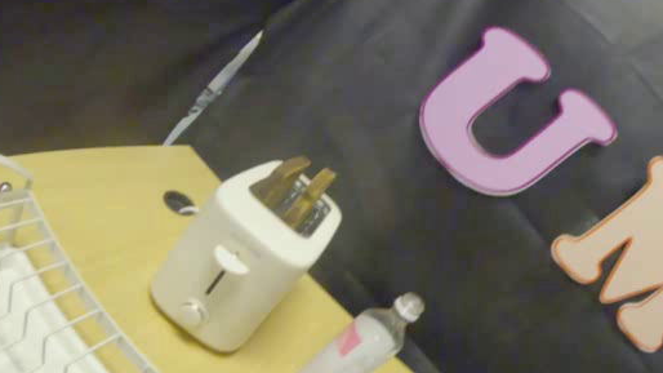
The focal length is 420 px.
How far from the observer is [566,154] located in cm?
65.9

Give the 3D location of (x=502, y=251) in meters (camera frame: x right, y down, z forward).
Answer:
(0.296, 0.125, 0.682)

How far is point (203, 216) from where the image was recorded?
0.399 meters

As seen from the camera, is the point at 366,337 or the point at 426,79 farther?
the point at 426,79

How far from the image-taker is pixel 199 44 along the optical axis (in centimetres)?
76.6

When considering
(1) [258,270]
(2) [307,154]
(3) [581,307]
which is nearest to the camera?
(1) [258,270]

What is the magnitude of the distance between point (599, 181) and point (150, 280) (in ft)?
2.345

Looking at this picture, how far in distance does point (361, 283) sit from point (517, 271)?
0.293 meters

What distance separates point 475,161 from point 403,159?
12.9 cm

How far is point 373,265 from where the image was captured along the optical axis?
0.773 meters

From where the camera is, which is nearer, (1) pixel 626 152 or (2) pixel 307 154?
(1) pixel 626 152

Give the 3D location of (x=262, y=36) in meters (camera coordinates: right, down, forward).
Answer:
(-0.178, -0.379, 0.871)

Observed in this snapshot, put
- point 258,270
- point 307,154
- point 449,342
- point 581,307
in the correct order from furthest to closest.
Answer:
point 307,154 → point 449,342 → point 581,307 → point 258,270

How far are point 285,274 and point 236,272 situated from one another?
47 millimetres

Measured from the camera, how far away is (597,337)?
59.9 centimetres

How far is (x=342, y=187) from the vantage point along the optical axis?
79.7 cm

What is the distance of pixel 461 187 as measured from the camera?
2.365 ft

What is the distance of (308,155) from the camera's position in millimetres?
821

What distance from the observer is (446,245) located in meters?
0.722

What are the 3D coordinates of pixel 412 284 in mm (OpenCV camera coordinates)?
(146, 205, 743)

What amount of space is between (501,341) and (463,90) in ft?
1.758

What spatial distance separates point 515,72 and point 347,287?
55.6 centimetres

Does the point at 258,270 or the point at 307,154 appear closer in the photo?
the point at 258,270
